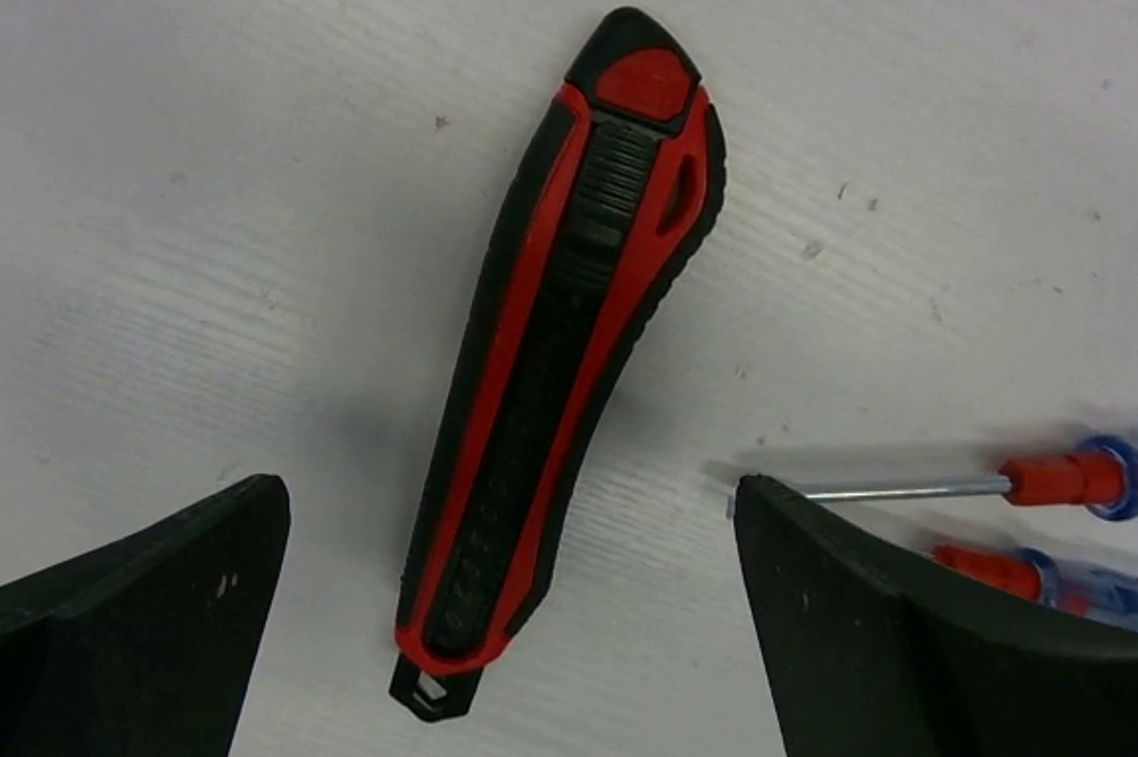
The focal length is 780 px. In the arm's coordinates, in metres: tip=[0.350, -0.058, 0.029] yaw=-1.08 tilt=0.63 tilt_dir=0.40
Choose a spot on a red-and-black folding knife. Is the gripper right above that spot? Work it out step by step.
Red-and-black folding knife: pixel (615, 199)
Spot straight below the gripper: (506, 470)
Gap right in the picture ~ 0.022 m
Gap up in the picture ~ 0.055 m
Picture right, in the arm's axes = (cos(yaw), sin(yaw)) = (cos(-1.08), sin(-1.08)) = (0.471, -0.882)
Picture up, in the arm's axes = (-sin(yaw), cos(yaw)) = (0.882, 0.471)
Move = gap right * picture right + gap up * picture up = 0.022 * (0.471, -0.882) + 0.055 * (0.882, 0.471) = (0.059, 0.007) m
New position = tip + move = (0.350, -0.058) + (0.059, 0.007) = (0.409, -0.051) m
Length of the move = sqrt(0.059**2 + 0.007**2) = 0.059 m
Lined up (within 0.02 m)? 0.059 >= 0.02, so no
